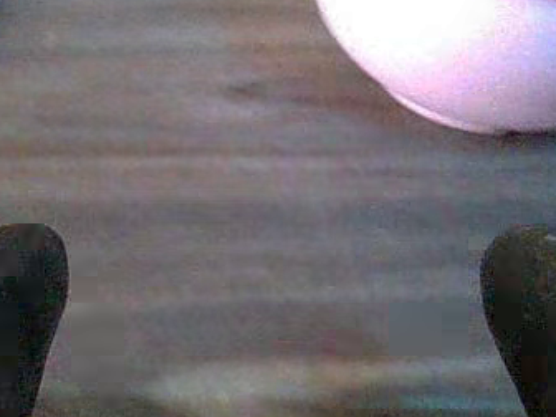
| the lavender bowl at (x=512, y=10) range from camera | 16.1 cm |
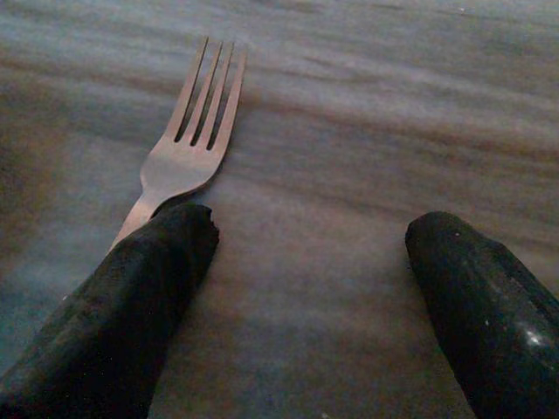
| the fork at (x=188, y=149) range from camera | 11.9 cm |
